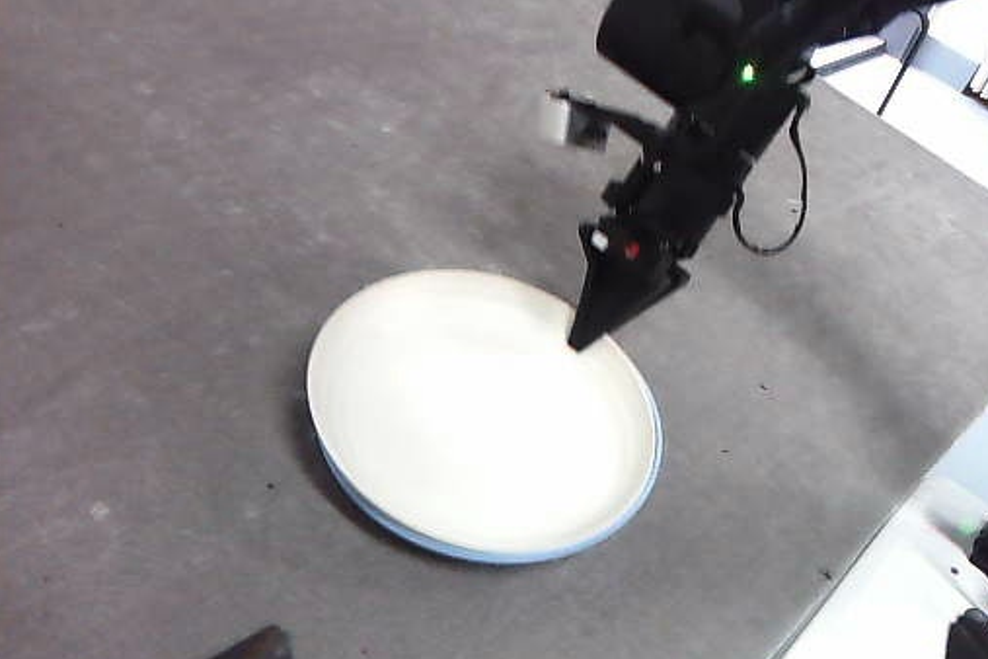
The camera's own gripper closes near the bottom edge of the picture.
finger-to-white plate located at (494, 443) gap:
0.414 m
